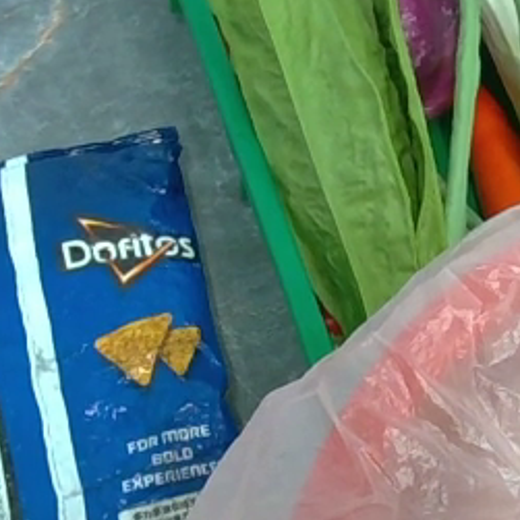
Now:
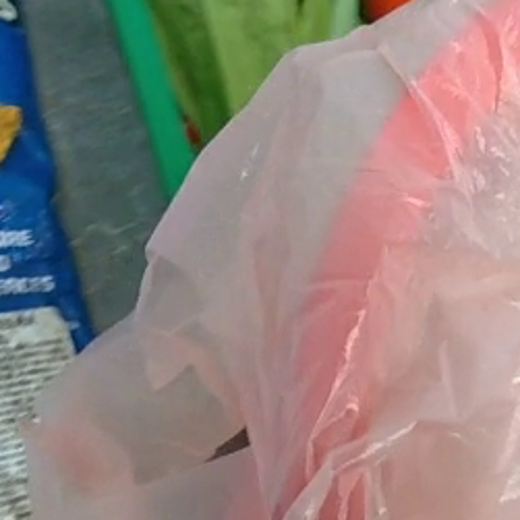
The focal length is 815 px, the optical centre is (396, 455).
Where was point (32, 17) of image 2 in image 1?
[207, 249]
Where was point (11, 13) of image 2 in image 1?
[191, 253]
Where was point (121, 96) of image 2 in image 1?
[278, 300]
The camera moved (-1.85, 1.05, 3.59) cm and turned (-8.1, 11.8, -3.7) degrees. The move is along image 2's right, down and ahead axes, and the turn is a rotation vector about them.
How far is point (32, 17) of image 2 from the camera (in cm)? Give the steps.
Match in image 1: (207, 249)
Lens distortion: too large to triangulate
Depth ≈ 33.0 cm
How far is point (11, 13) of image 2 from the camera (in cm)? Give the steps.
Match in image 1: (191, 253)
Lens distortion: too large to triangulate
Depth ≈ 29.8 cm
